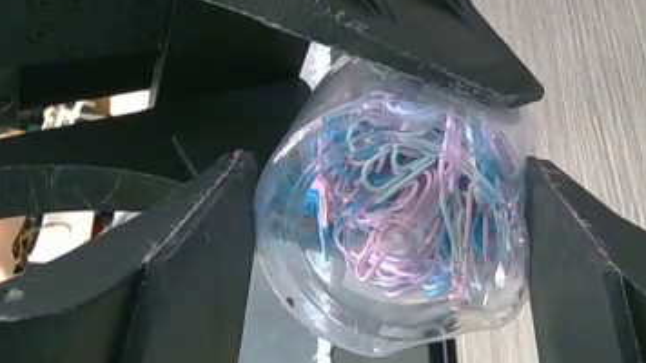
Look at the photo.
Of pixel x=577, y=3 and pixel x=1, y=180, pixel x=577, y=3 is lower.
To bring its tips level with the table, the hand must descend 20.3 cm.
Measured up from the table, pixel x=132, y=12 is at 24.8 cm.
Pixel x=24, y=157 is 26.2 cm above the table.
